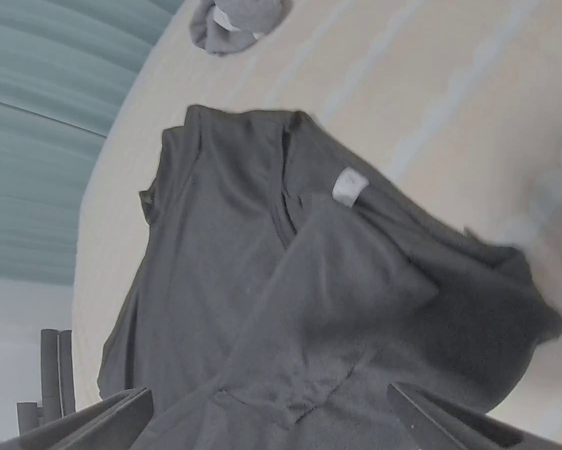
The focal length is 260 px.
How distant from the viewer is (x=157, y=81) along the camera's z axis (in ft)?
2.058

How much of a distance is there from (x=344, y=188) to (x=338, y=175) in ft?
0.047

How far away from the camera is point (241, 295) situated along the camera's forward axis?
0.667 ft

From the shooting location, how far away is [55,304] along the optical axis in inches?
69.14

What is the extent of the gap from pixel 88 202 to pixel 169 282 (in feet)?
3.678

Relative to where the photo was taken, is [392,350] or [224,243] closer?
[392,350]

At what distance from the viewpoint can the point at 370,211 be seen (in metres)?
0.151

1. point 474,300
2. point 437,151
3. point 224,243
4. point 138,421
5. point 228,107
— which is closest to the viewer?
point 138,421

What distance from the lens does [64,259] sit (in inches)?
68.73

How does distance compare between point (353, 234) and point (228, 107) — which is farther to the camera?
point (228, 107)

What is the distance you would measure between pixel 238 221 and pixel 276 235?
0.049 m

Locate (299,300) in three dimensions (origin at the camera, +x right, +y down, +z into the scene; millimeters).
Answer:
(12, 46, 157)

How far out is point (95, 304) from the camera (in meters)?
0.560

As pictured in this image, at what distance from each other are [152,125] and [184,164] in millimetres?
303

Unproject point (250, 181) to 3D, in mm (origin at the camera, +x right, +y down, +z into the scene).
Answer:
(-26, -38, 227)

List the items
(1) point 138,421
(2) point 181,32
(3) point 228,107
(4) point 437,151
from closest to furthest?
(1) point 138,421, (4) point 437,151, (3) point 228,107, (2) point 181,32

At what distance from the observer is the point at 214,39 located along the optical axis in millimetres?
327

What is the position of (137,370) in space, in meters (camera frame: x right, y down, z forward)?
(-0.205, 0.203, 0.299)

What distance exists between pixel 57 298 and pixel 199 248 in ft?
8.423

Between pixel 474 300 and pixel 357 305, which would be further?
pixel 357 305

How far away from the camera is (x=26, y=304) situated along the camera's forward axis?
5.090 ft

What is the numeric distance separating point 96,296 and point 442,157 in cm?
74.9

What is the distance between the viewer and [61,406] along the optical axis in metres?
1.248
